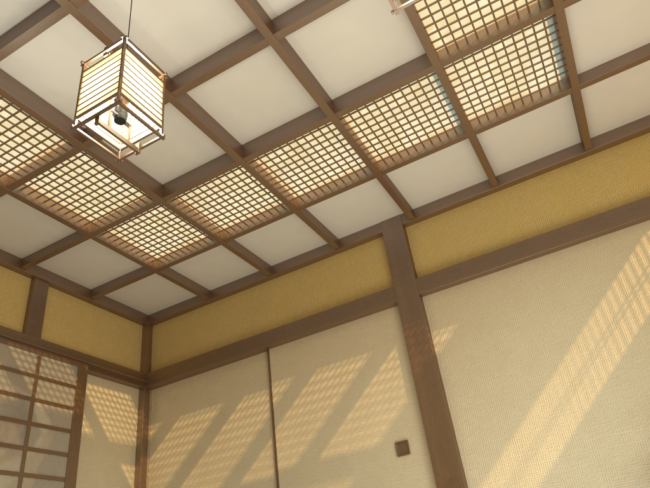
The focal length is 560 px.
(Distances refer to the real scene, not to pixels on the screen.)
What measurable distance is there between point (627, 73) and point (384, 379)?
2.74 m

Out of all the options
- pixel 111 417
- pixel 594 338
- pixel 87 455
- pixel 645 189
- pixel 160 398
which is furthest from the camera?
pixel 160 398

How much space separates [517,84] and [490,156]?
2.48 ft

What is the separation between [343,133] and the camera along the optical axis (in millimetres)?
3768

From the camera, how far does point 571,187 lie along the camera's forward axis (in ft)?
14.0

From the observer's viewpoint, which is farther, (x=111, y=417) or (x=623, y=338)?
(x=111, y=417)

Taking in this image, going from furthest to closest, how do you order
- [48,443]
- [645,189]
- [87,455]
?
[87,455]
[48,443]
[645,189]

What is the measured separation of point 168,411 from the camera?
5.28m

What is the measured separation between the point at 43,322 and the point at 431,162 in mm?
3462

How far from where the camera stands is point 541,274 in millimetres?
4092

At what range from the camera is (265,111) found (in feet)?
12.1

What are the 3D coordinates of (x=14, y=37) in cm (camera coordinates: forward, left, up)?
(290, 160, 106)

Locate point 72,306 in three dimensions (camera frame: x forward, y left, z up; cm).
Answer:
(507, 228, -56)

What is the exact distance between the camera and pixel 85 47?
313cm

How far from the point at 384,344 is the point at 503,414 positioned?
1053 millimetres

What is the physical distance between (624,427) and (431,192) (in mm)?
2165

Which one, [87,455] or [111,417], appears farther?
[111,417]

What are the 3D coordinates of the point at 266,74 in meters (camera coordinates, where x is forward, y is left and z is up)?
(3.44, 0.36, 1.04)

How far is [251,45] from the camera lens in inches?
123

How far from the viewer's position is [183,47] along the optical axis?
3.20 m

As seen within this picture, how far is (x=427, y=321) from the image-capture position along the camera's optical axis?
4.34m

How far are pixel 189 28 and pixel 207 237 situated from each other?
1956 mm

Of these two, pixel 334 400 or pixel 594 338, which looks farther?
pixel 334 400
